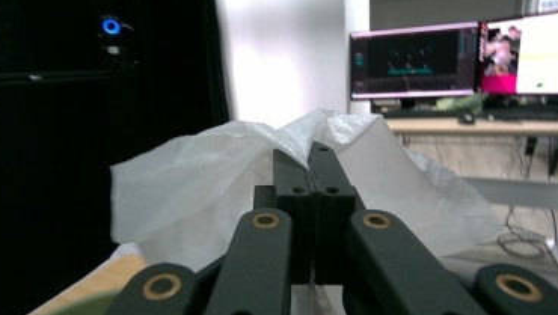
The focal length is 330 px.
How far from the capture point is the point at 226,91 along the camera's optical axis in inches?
74.61

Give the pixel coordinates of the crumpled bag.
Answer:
[202,187]

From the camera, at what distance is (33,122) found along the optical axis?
117.9 cm

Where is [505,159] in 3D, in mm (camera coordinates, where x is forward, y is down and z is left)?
(3032, 13, -2078)

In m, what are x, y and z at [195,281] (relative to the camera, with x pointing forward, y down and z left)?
(0.056, 0.021, 0.014)

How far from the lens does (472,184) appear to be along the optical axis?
5.661 ft

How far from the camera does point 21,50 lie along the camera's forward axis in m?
1.115

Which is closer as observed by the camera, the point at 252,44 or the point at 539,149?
the point at 252,44

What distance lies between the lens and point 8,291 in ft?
3.781

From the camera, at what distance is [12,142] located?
3.687 feet

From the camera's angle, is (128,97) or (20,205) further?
(128,97)

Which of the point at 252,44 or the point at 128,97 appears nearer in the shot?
the point at 128,97

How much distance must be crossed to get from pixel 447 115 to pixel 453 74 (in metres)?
0.228

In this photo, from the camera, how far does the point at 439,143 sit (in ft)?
12.118

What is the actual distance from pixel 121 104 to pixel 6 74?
46.9cm

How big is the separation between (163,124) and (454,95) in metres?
1.462

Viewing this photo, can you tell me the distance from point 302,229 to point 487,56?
1779 millimetres

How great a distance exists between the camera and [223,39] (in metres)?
1.831
